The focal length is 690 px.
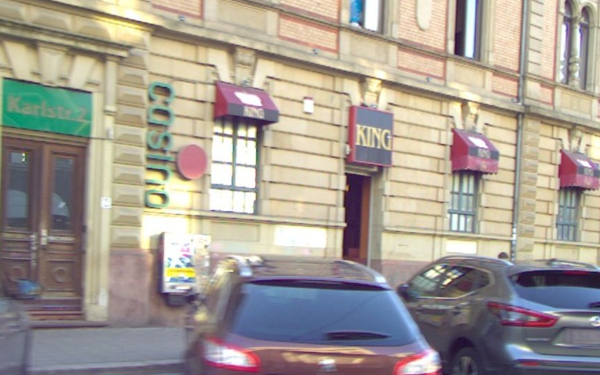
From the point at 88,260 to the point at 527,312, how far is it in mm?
7051

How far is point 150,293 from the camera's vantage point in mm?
11910

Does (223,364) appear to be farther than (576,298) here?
No

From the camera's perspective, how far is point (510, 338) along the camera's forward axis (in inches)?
265

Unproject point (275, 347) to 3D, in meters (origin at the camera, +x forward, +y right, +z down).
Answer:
(4.25, -0.16, 0.95)

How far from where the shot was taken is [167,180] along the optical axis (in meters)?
12.3

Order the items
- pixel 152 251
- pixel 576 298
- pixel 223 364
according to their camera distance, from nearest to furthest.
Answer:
pixel 223 364
pixel 576 298
pixel 152 251

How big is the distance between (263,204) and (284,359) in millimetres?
9415

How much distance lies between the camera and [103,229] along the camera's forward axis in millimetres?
11251

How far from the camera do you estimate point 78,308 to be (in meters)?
11.0

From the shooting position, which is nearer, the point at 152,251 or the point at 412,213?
the point at 152,251

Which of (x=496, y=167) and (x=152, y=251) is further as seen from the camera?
(x=496, y=167)

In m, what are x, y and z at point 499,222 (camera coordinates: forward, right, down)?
(18.39, 4.96, 0.92)

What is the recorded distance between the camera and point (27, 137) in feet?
35.3

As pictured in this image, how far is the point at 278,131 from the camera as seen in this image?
45.9 feet

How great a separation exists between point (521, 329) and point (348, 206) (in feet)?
33.8

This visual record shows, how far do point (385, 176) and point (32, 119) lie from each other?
799cm

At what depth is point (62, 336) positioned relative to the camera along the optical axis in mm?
9448

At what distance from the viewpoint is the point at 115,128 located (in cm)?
1152

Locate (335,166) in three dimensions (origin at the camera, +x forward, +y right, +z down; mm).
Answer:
(14888, 700, -402)

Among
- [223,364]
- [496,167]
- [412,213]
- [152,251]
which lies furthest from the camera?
[496,167]

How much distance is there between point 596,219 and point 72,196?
1571 centimetres

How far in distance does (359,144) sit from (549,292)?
8220mm
